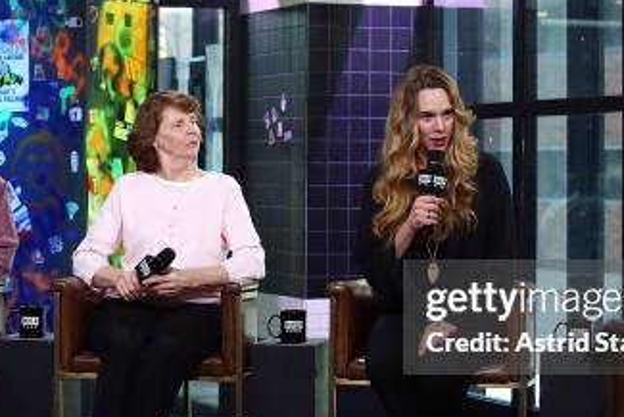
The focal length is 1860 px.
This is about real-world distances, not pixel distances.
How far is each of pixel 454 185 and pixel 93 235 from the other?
1196 mm

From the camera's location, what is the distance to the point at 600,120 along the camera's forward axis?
732 centimetres

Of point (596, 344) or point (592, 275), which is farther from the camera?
point (592, 275)

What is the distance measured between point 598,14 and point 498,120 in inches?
33.7

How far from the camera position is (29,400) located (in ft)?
19.8

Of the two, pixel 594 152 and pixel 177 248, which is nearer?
pixel 177 248

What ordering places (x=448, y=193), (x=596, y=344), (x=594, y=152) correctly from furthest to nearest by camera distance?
1. (x=594, y=152)
2. (x=448, y=193)
3. (x=596, y=344)

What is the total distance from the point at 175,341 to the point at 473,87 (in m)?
2.84

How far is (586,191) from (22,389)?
2.54 meters

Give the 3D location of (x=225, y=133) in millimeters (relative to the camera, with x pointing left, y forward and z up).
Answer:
(411, 8861, 356)

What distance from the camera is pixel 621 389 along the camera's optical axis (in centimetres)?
416

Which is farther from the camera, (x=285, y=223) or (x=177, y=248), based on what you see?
(x=285, y=223)

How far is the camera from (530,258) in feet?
25.5

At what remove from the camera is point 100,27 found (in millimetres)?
8102

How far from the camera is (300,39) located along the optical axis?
27.1ft

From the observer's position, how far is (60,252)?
8.06 meters

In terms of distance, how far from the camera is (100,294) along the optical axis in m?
6.05

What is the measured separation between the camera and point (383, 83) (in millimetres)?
8340

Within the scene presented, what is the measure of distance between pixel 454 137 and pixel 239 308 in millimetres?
849

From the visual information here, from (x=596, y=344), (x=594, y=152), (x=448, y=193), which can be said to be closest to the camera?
(x=596, y=344)

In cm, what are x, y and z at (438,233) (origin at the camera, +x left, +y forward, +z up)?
(-39, 571, -8)

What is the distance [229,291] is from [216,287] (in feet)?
0.38

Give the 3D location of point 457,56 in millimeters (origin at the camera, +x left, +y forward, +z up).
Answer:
(-650, 8295, 676)
